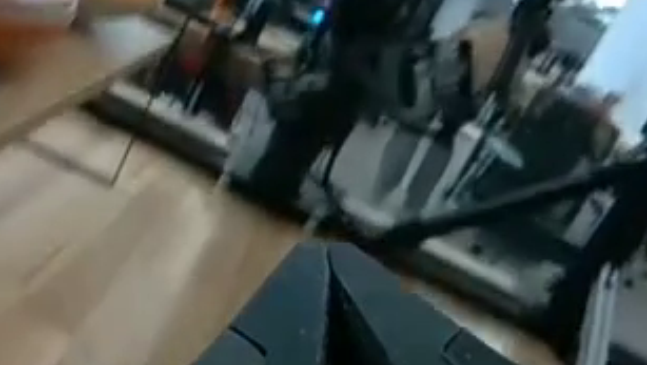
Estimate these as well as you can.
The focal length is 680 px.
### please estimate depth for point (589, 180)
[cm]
Somewhere near 81.1 cm.

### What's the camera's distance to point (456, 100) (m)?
Close to 0.633 m.

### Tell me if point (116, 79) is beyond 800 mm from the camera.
no

